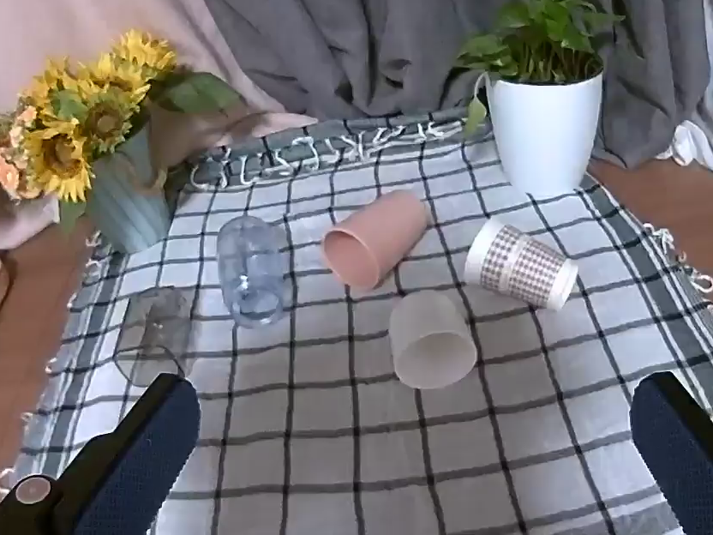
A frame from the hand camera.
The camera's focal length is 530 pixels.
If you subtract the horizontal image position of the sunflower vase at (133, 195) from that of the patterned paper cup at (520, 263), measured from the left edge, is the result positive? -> Yes
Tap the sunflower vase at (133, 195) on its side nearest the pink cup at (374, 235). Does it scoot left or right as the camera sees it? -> Left
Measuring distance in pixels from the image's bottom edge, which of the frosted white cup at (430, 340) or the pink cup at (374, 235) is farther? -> The pink cup
